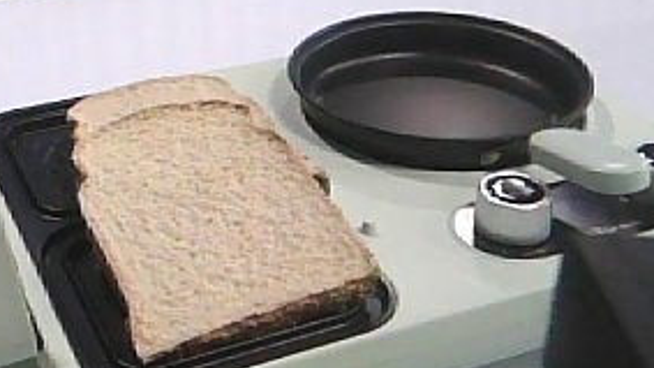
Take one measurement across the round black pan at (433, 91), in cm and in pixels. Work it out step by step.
Actual size ≈ 15.8 cm
Opposite edges: (296, 90), (592, 90)
Size in pixels = 592 - 296 = 296 px
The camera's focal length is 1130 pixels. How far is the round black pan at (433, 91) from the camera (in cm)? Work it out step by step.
Distance = focal length × actual size / size in pixels = 1130 × 15.8 / 296 = 60.3 cm
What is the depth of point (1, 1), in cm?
94.7
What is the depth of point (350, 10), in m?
0.916
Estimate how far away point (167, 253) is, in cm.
47.4
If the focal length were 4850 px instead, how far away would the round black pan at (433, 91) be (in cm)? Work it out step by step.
Distance = focal length × actual size / size in pixels = 4850 × 15.8 / 296 = 258.9 cm
